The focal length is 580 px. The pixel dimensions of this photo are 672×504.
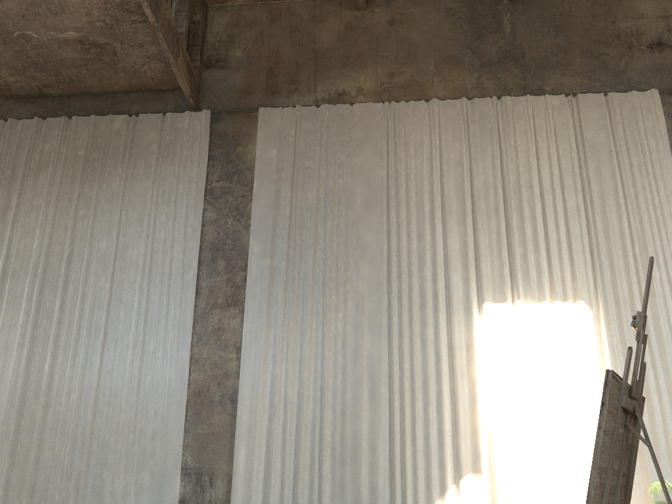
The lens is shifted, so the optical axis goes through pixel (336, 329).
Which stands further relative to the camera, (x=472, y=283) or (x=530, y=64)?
(x=530, y=64)

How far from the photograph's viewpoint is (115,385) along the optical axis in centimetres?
997

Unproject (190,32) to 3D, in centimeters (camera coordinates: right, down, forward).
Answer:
(-308, -629, 1220)

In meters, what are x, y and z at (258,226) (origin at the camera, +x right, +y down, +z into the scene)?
(-1.44, -1.93, 10.72)

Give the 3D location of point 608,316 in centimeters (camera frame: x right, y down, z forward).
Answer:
(457, -22, 969)

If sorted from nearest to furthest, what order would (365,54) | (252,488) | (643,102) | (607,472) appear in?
1. (607,472)
2. (252,488)
3. (643,102)
4. (365,54)

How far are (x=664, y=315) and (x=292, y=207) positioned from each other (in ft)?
22.1

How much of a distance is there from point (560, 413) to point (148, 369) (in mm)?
6951

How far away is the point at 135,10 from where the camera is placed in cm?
1012

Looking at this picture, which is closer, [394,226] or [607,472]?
[607,472]

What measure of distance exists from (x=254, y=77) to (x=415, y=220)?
474 cm

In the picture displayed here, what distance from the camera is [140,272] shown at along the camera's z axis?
10.6m

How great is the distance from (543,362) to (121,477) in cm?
720

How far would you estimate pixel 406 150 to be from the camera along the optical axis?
10936 millimetres

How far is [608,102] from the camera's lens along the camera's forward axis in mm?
10982

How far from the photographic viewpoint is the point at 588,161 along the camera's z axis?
10.6 meters

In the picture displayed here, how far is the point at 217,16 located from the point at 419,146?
5548 mm

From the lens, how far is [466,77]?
1154cm

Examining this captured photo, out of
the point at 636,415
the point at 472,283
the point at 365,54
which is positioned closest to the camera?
the point at 636,415

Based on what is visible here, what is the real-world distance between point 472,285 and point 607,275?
7.51ft

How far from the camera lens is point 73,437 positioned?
9746mm

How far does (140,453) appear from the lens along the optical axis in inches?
378

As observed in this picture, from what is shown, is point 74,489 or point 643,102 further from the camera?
point 643,102
